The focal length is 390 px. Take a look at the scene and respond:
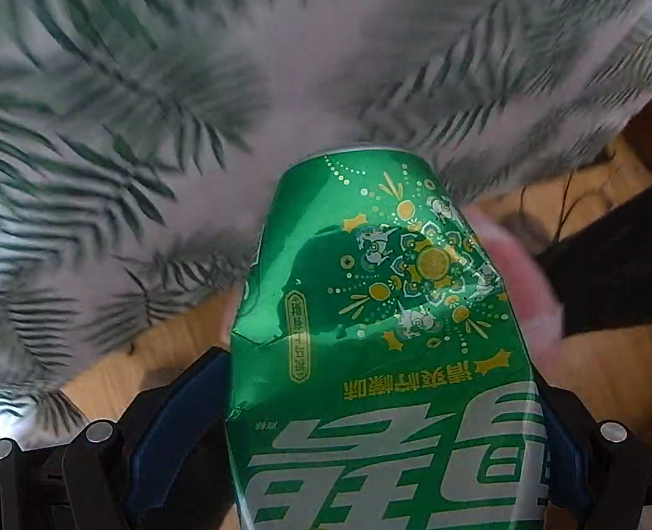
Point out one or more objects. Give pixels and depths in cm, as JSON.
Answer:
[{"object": "dented green soda can", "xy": [389, 410], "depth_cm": 8.6}]

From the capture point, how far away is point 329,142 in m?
0.19

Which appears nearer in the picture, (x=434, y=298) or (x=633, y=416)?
(x=434, y=298)

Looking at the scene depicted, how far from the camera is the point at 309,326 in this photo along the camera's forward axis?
0.10 m

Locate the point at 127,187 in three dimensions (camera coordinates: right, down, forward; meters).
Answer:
(-0.089, -0.034, 0.156)

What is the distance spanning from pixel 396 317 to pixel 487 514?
56 mm

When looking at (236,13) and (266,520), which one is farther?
(236,13)

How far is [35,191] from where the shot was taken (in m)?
0.12

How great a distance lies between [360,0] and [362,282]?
0.302 ft

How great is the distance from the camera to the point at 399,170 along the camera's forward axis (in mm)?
113

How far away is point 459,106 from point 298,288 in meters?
0.16

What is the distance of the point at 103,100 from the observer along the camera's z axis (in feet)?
0.35

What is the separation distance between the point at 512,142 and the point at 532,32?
135 millimetres

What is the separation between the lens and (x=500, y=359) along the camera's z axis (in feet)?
0.29

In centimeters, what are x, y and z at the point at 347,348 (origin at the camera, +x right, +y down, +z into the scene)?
(0.5, 2.1, 9.9)

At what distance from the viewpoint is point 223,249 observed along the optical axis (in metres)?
0.25

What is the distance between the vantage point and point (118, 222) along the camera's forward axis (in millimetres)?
175

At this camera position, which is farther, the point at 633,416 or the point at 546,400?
the point at 633,416
